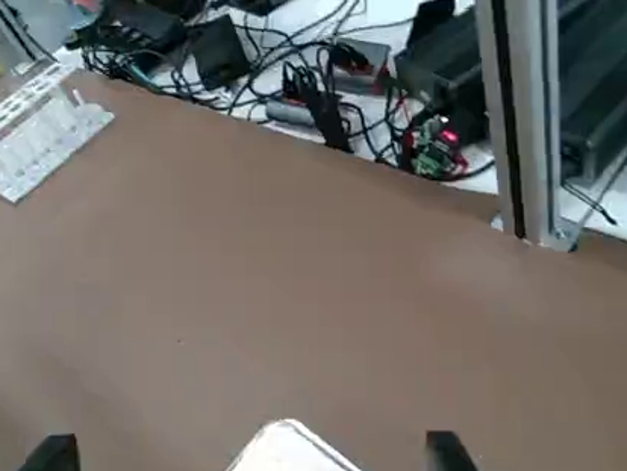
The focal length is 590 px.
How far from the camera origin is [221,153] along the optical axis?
0.797 m

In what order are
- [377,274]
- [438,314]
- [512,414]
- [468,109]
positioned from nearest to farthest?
1. [512,414]
2. [438,314]
3. [377,274]
4. [468,109]

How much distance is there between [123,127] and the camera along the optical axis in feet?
3.054

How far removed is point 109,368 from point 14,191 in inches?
17.10

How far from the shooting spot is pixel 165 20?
1.033 m

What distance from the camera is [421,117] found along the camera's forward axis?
69.3 cm

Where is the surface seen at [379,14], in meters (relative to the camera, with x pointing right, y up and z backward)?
(0.104, 0.350, -0.925)

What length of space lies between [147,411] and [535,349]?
1.155ft

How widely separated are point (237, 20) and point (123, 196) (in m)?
0.449

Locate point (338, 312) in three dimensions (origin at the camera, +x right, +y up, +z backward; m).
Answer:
(0.023, -0.074, -0.563)

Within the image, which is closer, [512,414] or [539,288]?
[512,414]

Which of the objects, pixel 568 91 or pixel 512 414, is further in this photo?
pixel 568 91

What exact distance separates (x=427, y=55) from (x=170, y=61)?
19.80 inches

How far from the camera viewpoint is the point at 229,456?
1.628 feet

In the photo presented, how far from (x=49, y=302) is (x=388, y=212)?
42.1cm

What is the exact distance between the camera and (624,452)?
41.3 cm

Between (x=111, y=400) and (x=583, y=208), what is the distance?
49.0 centimetres

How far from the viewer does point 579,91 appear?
598 mm

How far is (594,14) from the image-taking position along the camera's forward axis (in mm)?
677

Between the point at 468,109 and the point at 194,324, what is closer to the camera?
the point at 194,324

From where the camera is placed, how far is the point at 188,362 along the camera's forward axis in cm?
57.5

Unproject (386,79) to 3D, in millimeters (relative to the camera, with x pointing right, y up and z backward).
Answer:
(97, 207, -780)

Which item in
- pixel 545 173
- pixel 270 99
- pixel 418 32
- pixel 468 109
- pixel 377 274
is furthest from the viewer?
pixel 270 99
